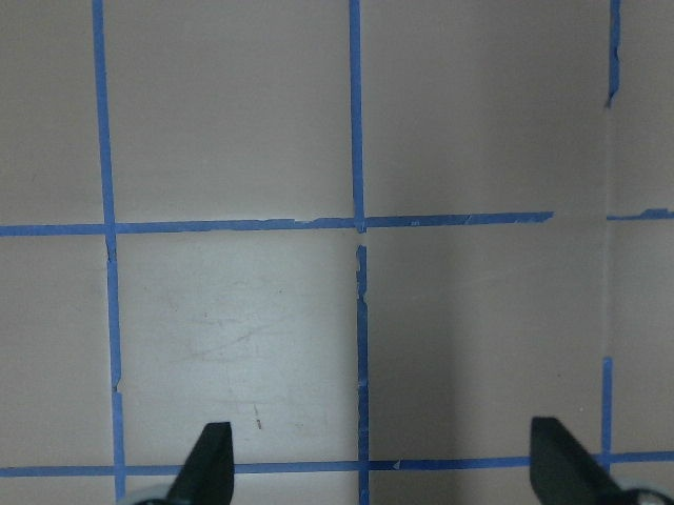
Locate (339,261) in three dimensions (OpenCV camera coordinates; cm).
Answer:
(0.0, 0.7, 47.2)

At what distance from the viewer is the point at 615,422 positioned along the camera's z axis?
1.585 feet

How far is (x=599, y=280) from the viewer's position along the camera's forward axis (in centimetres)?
47.4

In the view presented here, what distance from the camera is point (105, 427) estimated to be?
1.577 feet

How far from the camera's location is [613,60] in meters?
0.46

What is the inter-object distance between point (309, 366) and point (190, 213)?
0.617ft

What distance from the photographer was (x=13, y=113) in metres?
0.46

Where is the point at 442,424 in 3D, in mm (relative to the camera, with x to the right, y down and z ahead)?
(102, 168, 482)

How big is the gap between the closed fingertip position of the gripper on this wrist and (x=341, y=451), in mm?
352

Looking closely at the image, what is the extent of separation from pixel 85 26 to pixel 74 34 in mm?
13

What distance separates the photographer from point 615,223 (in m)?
0.47

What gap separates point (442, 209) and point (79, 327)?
1.213ft

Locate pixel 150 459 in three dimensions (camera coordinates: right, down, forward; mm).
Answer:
(-188, 203, 483)

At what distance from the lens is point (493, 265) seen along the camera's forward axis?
1.551 ft

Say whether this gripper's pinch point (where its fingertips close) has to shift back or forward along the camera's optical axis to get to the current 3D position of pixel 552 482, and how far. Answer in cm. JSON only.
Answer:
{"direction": "back", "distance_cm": 3.1}

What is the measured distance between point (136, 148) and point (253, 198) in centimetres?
12.0

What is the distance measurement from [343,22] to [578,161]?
25.9 centimetres

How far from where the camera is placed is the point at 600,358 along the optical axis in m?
0.48

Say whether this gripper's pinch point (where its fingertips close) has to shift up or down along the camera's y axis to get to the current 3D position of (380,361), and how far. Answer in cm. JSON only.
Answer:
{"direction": "down", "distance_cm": 4.7}

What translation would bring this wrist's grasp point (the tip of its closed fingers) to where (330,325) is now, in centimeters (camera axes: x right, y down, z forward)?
(-2.2, 1.2, 31.5)

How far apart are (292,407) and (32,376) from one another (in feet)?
0.84

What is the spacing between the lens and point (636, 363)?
1.573 ft
